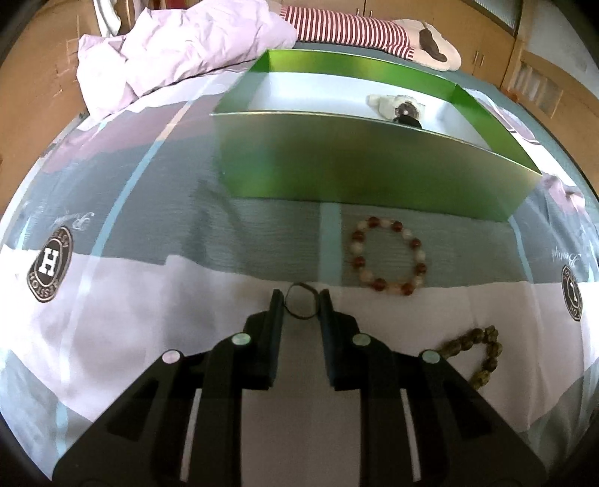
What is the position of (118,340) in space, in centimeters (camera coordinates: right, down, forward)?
(-11.4, 6.5, 10.1)

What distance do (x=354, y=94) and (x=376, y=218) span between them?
0.208m

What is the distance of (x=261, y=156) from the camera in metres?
0.134

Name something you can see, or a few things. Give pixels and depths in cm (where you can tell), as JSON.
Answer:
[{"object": "white watch", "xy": [397, 106], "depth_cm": 22.2}, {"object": "dark bead bracelet", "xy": [476, 356]}, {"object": "green box", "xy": [374, 180], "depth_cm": 14.5}, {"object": "thin dark ring", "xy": [301, 305]}, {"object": "red-and-white bead bracelet", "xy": [389, 259]}]

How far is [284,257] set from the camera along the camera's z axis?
142 mm

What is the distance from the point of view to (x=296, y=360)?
10.8 centimetres

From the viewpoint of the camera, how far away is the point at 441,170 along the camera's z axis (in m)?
0.130

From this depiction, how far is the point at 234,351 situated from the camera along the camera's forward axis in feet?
0.223

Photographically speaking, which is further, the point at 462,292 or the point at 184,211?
the point at 184,211

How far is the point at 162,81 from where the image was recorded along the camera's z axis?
30.9 cm

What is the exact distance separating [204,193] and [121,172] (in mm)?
127

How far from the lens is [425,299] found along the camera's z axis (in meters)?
0.127

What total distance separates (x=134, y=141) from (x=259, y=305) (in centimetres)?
26.8

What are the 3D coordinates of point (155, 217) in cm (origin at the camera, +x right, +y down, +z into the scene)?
(-11.2, -1.5, 15.5)

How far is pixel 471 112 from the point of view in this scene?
0.202m

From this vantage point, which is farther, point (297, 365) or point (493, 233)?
point (493, 233)

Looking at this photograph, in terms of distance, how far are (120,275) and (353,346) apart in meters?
0.156

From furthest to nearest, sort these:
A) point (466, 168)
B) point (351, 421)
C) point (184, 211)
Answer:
point (184, 211)
point (466, 168)
point (351, 421)
